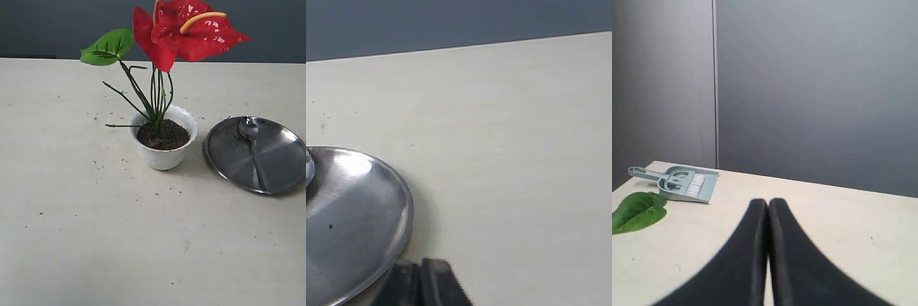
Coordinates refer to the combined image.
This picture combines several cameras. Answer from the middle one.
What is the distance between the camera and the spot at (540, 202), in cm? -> It's 41.7 centimetres away.
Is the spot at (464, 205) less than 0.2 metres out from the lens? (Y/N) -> N
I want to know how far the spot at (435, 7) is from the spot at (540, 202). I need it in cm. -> Close to 52.5 centimetres.
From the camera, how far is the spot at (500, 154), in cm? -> Estimated at 47.6 centimetres.
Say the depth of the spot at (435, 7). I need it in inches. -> 33.2 inches from the camera.
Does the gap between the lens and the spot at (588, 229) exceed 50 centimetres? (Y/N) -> N
